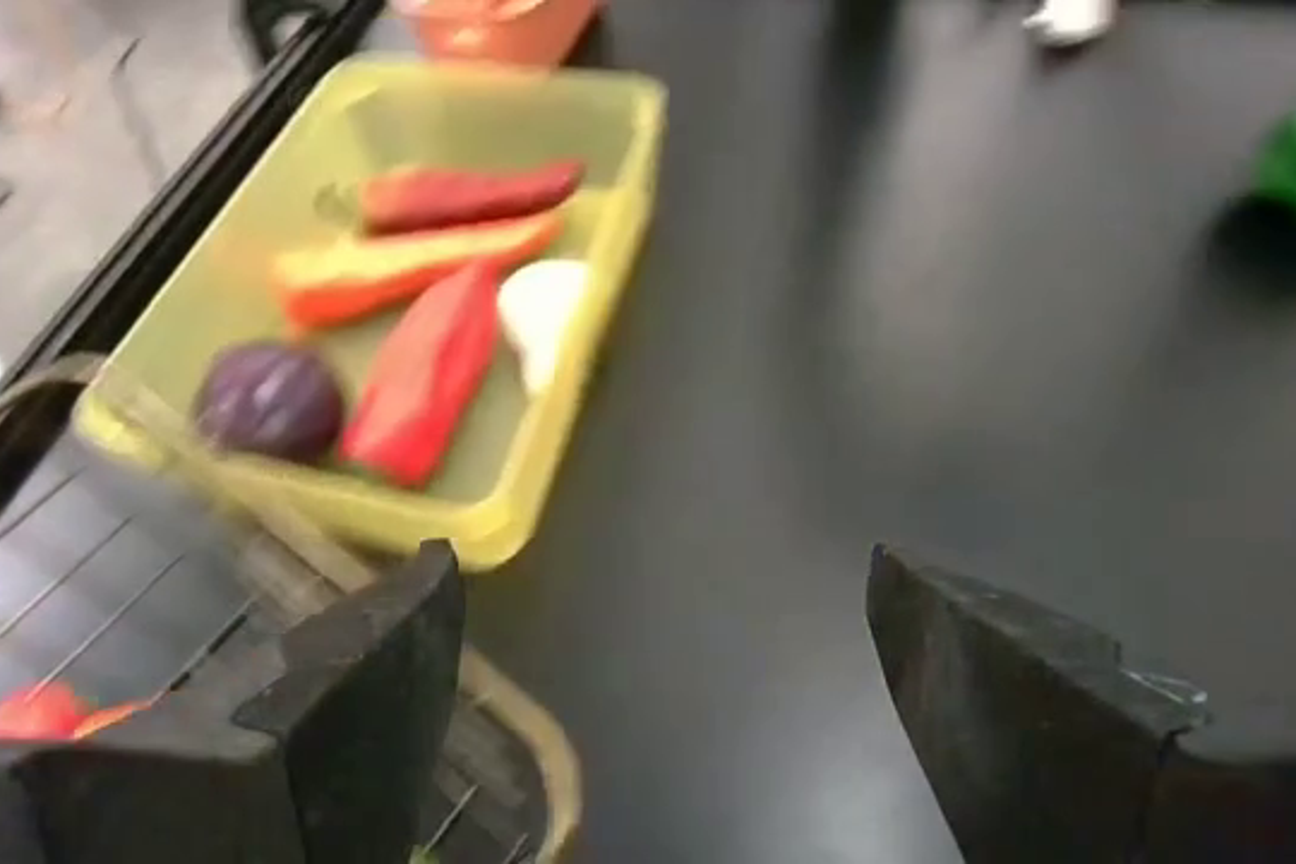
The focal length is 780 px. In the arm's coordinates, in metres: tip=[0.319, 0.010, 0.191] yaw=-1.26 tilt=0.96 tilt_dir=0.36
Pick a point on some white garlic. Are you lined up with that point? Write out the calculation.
White garlic: pixel (541, 313)
Going straight down, the gripper lands at: (668, 815)
Error right in the image ≈ -0.049 m
Error up in the image ≈ 0.206 m
Image right, in the arm's axes = (cos(yaw), sin(yaw)) = (cos(-1.26), sin(-1.26)) = (0.306, -0.952)
Image up, in the arm's axes = (-sin(yaw), cos(yaw)) = (0.952, 0.306)
Move = error right × image right + error up × image up = -0.049 × (0.306, -0.952) + 0.206 × (0.952, 0.306) = (0.181, 0.110) m
Target = tip + move = (0.319, 0.010) + (0.181, 0.110) = (0.500, 0.120) m
Distance to move = √(0.181² + 0.110²) = 0.212 m
Lined up (within 0.02 m)? 0.212 ≥ 0.02, so no
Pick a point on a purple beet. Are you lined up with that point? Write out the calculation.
Purple beet: pixel (267, 399)
Going straight down, the gripper lands at: (668, 815)
Error right in the image ≈ -0.158 m
Error up in the image ≈ 0.148 m
Image right, in the arm's axes = (cos(yaw), sin(yaw)) = (cos(-1.26), sin(-1.26)) = (0.306, -0.952)
Image up, in the arm's axes = (-sin(yaw), cos(yaw)) = (0.952, 0.306)
Move = error right × image right + error up × image up = -0.158 × (0.306, -0.952) + 0.148 × (0.952, 0.306) = (0.093, 0.196) m
Target = tip + move = (0.319, 0.010) + (0.093, 0.196) = (0.412, 0.206) m
Distance to move = √(0.093² + 0.196²) = 0.217 m
Lined up (within 0.02 m)? 0.217 ≥ 0.02, so no
